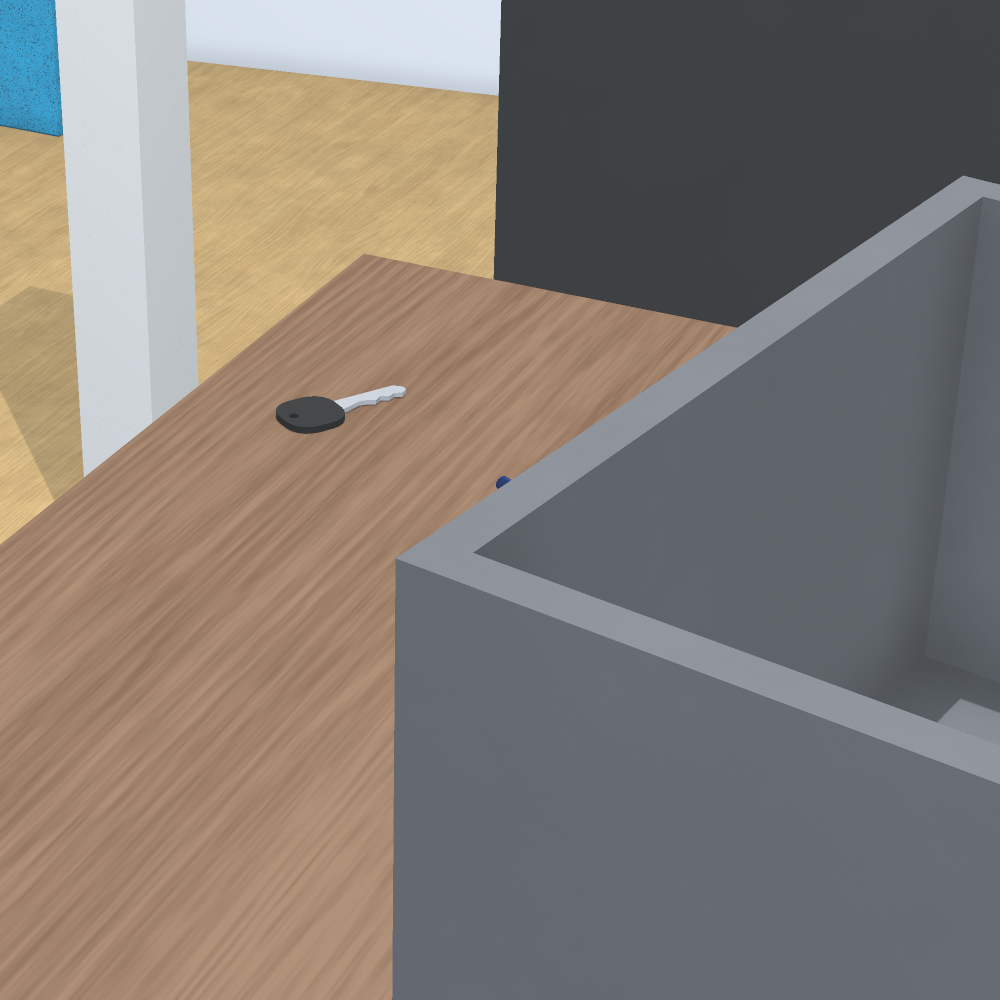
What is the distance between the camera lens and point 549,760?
1.855 ft

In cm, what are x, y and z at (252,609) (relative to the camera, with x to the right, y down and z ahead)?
(-8.6, 3.8, 87.4)

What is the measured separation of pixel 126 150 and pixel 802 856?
5.751ft

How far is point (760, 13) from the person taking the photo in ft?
3.997

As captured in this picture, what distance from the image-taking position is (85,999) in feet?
2.266

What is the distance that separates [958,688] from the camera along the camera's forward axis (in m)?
0.836

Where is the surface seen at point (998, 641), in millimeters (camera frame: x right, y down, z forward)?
(166, 47, 833)

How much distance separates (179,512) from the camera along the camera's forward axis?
36.73 inches

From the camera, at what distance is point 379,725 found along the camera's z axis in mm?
813

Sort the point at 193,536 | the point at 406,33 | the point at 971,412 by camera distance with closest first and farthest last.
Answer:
the point at 971,412 < the point at 193,536 < the point at 406,33

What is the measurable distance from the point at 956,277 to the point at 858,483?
0.242 feet

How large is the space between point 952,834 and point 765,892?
2.05 inches

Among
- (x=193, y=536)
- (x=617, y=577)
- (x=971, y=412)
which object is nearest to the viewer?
(x=617, y=577)

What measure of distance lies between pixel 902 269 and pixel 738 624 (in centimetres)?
11.7

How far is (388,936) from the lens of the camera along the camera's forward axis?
0.718 meters

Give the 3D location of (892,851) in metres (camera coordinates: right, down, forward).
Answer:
(0.081, 0.073, 0.519)

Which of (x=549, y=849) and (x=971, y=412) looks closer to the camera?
(x=549, y=849)

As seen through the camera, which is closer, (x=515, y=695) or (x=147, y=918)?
(x=515, y=695)

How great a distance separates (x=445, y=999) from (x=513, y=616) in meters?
0.117

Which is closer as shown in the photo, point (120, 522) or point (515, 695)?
point (515, 695)

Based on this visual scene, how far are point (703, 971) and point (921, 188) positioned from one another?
727 millimetres

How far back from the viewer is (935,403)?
79.1 cm

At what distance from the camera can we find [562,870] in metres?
0.577
